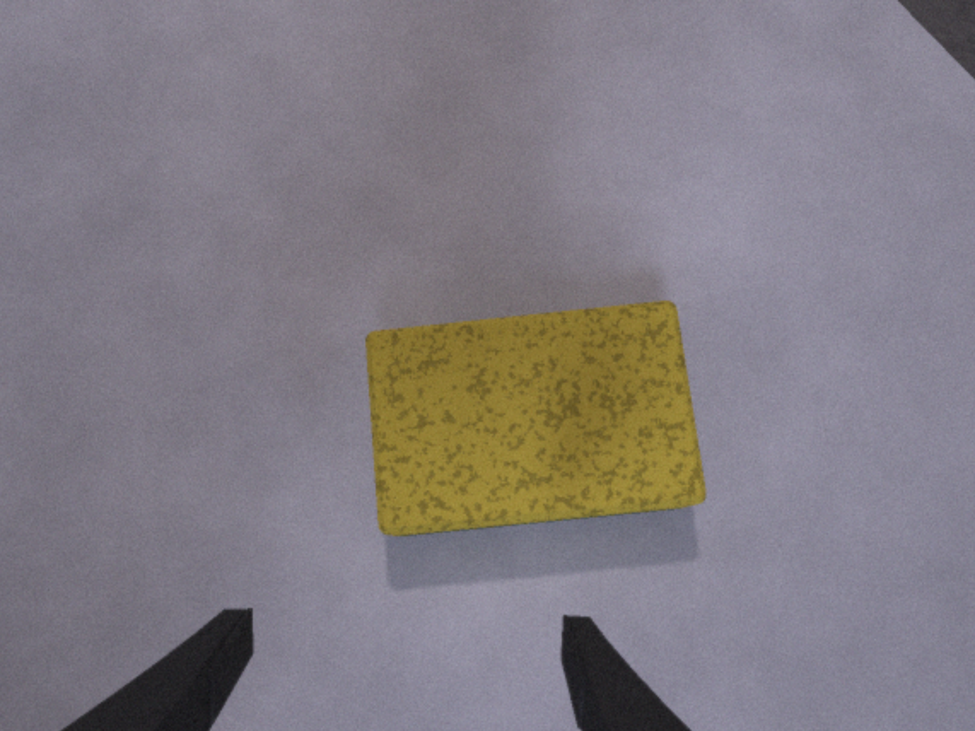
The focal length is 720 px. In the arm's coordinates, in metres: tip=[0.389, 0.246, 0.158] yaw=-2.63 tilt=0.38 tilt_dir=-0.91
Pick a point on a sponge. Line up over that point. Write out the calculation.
Sponge: at (531, 419)
Where the gripper would land: (438, 606)
Offset right in the picture ≈ 0.027 m
Offset up in the picture ≈ 0.054 m
Picture right, in the arm's axes = (cos(yaw), sin(yaw)) = (cos(-2.63), sin(-2.63)) = (-0.872, -0.490)
Picture up, in the arm's axes = (-sin(yaw), cos(yaw)) = (0.490, -0.872)
Move = offset right × picture right + offset up × picture up = 0.027 × (-0.872, -0.490) + 0.054 × (0.490, -0.872) = (0.003, -0.060) m
Goal = tip + move = (0.389, 0.246) + (0.003, -0.060) = (0.392, 0.186) m
Length of the move = √(0.003² + (-0.060)²) = 0.060 m
Lined up before moving (within 0.02 m)? 0.060 ≥ 0.02, so no
